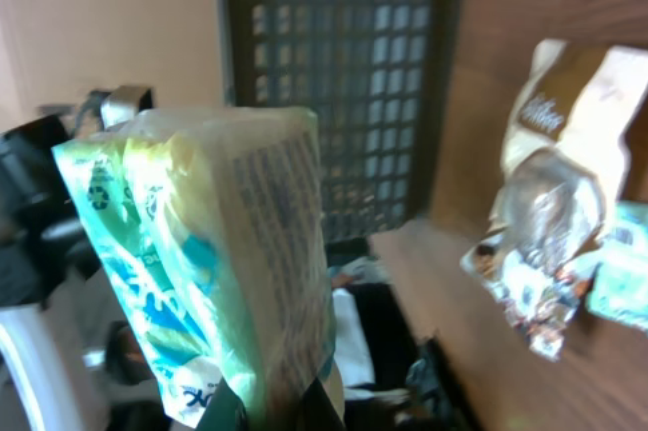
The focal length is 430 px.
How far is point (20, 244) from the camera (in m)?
0.356
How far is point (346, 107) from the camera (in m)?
0.529
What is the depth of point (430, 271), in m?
0.644
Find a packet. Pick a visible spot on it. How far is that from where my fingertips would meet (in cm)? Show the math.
Where the fingertips would meet: at (283, 397), depth ≈ 9.5 cm
Packet: at (565, 154), depth ≈ 30.1 cm
Ahead = object depth − fingertip depth = 30.1 − 9.5 = 20.6 cm
Right of the fingertips ≈ 19.7 cm
Down from the fingertips ≈ -9.4 cm
Total distance = √(ahead² + right² + down²) = √(20.6² + 19.7² + (-9.4)²) = 30.0 cm
